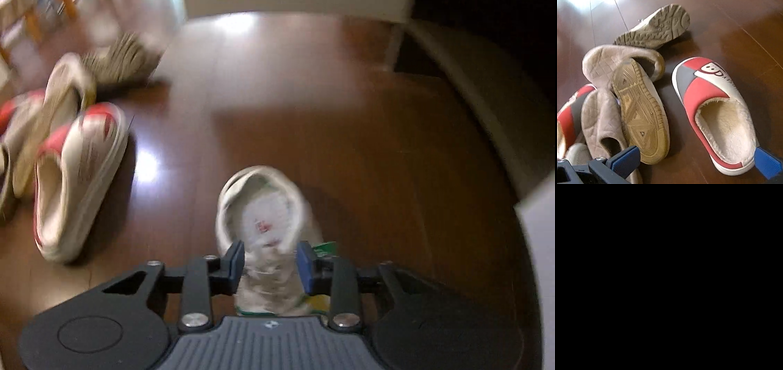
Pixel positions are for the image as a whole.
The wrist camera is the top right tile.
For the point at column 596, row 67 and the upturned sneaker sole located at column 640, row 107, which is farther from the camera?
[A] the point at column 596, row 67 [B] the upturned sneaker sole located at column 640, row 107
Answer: A
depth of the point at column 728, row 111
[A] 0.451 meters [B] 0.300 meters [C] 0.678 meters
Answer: B
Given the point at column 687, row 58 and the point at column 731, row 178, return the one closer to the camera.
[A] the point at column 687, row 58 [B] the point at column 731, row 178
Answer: B
